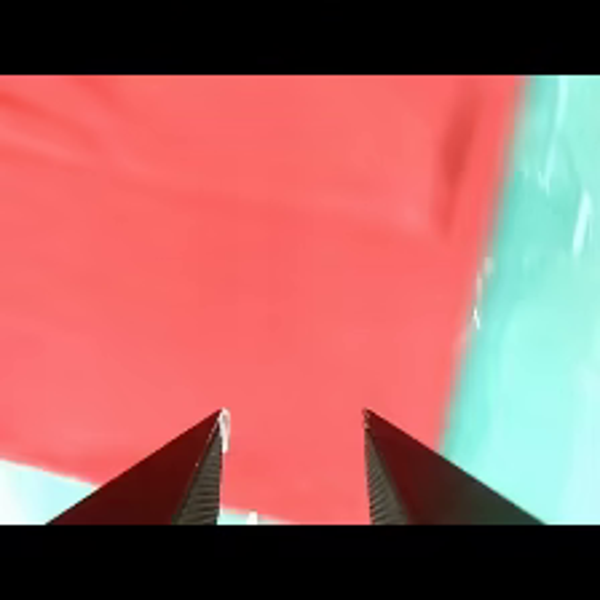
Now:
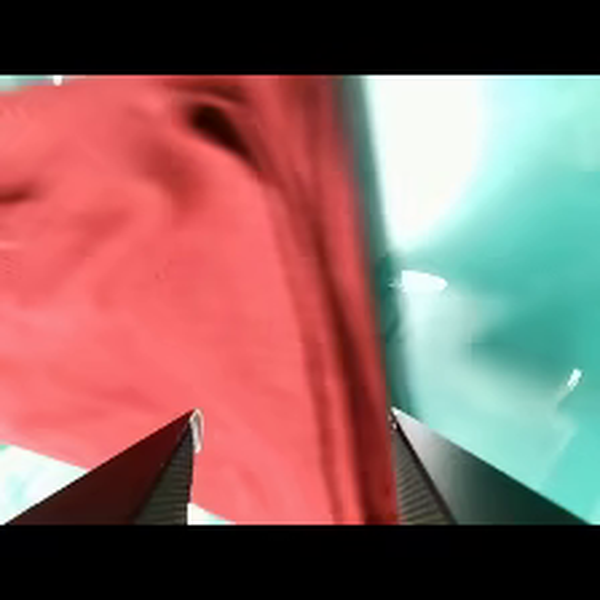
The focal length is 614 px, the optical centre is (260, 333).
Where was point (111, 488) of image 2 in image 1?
on the gripper
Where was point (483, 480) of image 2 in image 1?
on the gripper
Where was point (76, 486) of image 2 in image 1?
on the gripper
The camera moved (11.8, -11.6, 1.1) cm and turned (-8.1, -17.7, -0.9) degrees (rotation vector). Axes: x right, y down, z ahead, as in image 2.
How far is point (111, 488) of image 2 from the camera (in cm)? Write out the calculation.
Same point in image 1: it moves with the camera, so can't triangulate
Estimated depth ~ 11.7 cm
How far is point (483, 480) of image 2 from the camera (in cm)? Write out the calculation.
Same point in image 1: it moves with the camera, so can't triangulate
Estimated depth ~ 12.2 cm
